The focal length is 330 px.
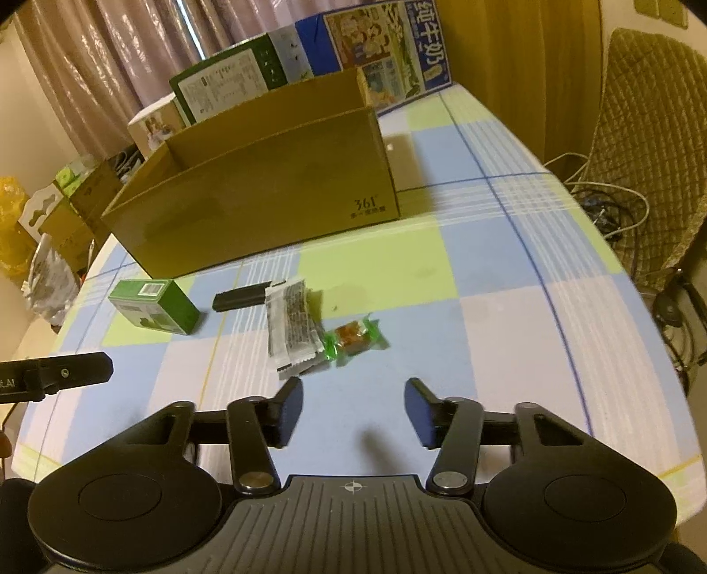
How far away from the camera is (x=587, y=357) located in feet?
0.636

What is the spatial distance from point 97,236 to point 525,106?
1525mm

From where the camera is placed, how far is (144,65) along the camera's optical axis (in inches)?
41.32

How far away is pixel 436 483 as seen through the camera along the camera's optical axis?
0.056 meters

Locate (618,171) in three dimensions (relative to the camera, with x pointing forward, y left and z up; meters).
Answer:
(0.560, -0.649, 0.325)

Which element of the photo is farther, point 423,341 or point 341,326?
point 341,326

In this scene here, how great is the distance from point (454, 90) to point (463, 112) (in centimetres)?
14.4

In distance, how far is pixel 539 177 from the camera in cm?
33.2

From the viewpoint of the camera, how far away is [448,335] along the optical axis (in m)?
0.241

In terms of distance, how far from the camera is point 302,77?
1.773 feet

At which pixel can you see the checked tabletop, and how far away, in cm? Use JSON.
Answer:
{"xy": [508, 309], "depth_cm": 23.9}

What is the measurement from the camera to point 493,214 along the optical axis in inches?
12.28

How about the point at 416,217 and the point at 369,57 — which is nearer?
the point at 416,217

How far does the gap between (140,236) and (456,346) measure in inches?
14.20

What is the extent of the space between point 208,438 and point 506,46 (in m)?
0.881

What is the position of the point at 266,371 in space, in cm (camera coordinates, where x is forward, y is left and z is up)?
(26.3, 7.1, -5.4)

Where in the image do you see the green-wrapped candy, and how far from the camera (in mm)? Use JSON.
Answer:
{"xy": [352, 339], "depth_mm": 244}

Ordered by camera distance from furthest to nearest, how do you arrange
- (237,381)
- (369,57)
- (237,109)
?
(369,57) > (237,109) > (237,381)

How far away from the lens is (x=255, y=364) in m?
0.271
